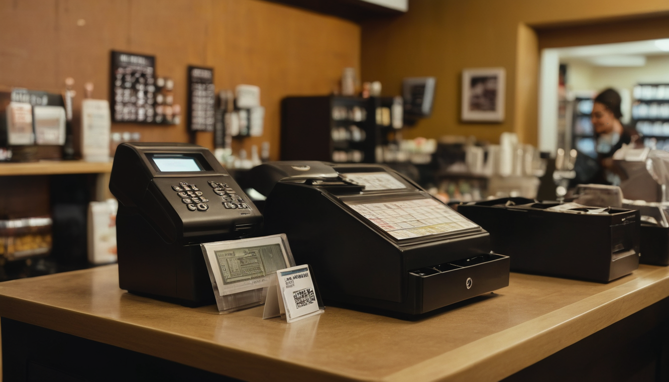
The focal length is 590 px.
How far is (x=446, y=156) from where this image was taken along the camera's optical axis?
232 inches

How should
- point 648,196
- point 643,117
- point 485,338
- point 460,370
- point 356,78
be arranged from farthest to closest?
point 643,117 → point 356,78 → point 648,196 → point 485,338 → point 460,370

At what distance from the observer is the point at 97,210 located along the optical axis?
3.38 meters

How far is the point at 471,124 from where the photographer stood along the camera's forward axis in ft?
20.2

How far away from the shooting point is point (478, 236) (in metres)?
1.19

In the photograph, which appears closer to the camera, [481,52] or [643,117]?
[481,52]

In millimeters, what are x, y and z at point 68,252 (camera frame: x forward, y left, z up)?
(3406, 1523, -355)

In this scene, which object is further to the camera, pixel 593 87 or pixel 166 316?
pixel 593 87

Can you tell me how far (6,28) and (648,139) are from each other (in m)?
6.57

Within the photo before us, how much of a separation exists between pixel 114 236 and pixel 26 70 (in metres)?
1.14

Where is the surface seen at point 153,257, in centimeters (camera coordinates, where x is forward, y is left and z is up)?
(113, 34, -13)

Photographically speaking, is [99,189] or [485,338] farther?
[99,189]

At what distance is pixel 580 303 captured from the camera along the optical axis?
115cm

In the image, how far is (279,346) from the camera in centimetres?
87

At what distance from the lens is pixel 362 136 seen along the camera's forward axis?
5777mm

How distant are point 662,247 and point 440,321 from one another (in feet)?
2.95

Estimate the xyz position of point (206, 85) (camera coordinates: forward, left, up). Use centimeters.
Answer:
(470, 101, 83)

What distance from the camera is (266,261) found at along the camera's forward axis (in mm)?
1118

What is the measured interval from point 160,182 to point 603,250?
0.97 meters

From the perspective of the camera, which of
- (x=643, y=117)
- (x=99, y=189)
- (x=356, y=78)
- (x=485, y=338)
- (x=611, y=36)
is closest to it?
(x=485, y=338)

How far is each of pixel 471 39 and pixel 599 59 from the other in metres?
1.54

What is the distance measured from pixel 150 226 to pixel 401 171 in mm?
4584

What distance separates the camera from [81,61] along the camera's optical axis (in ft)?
12.7
